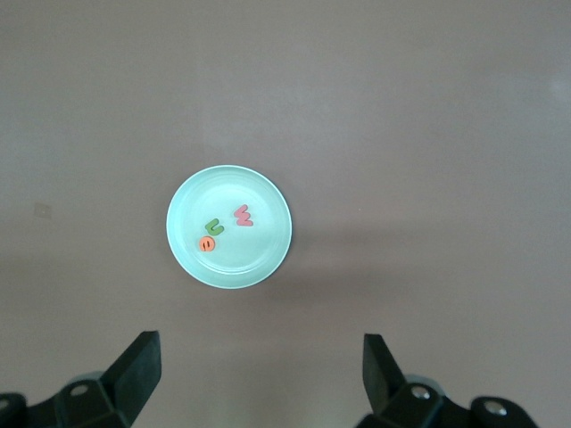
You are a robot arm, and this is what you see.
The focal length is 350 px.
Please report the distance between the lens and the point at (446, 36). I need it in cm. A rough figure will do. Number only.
52
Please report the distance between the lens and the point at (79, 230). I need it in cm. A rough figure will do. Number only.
58
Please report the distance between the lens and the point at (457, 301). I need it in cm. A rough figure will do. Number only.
58
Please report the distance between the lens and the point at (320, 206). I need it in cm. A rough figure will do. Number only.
56
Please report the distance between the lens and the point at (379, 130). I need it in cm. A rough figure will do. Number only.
54
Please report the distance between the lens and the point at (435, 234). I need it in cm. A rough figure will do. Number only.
56
